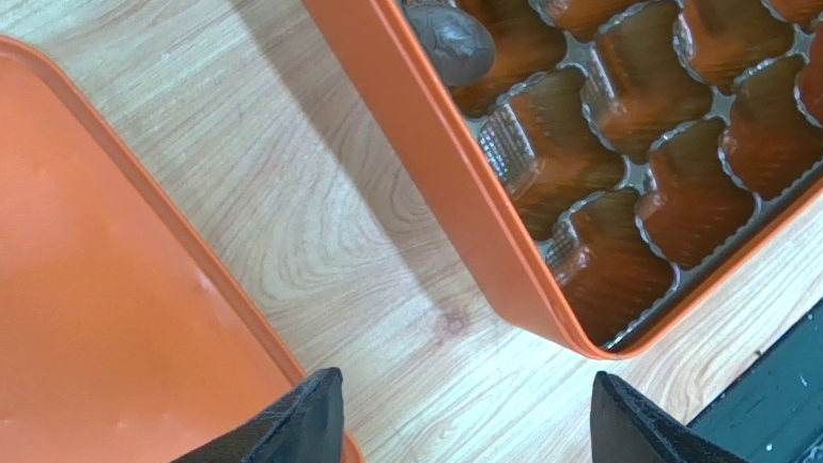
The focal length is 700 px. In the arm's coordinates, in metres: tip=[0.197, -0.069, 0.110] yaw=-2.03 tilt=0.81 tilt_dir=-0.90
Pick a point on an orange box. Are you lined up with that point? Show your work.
Orange box: at (677, 153)
Where the gripper would land, going straight down: (345, 313)
Offset right in the picture ≈ 0.120 m
Offset up in the picture ≈ 0.058 m
Picture right, in the arm's axes = (cos(yaw), sin(yaw)) = (cos(-2.03), sin(-2.03)) = (-0.443, -0.896)
Picture up, in the arm's axes = (-sin(yaw), cos(yaw)) = (0.896, -0.443)
Move = offset right × picture right + offset up × picture up = 0.120 × (-0.443, -0.896) + 0.058 × (0.896, -0.443) = (-0.001, -0.133) m
Target = tip + move = (0.197, -0.069) + (-0.001, -0.133) = (0.196, -0.202) m
Length of the move = √((-0.001)² + (-0.133)²) = 0.133 m
Lined up (within 0.02 m)? 0.133 ≥ 0.02, so no
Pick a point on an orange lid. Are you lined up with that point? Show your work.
Orange lid: at (30, 343)
Where the gripper would land, going straight down: (345, 313)
Offset right in the picture ≈ -0.096 m
Offset up in the picture ≈ -0.003 m
Picture right, in the arm's axes = (cos(yaw), sin(yaw)) = (cos(-2.03), sin(-2.03)) = (-0.443, -0.896)
Picture up, in the arm's axes = (-sin(yaw), cos(yaw)) = (0.896, -0.443)
Move = offset right × picture right + offset up × picture up = -0.096 × (-0.443, -0.896) + (-0.003) × (0.896, -0.443) = (0.040, 0.087) m
Target = tip + move = (0.197, -0.069) + (0.040, 0.087) = (0.237, 0.018) m
Length of the move = √(0.040² + 0.087²) = 0.096 m
Lined up (within 0.02 m)? 0.096 ≥ 0.02, so no
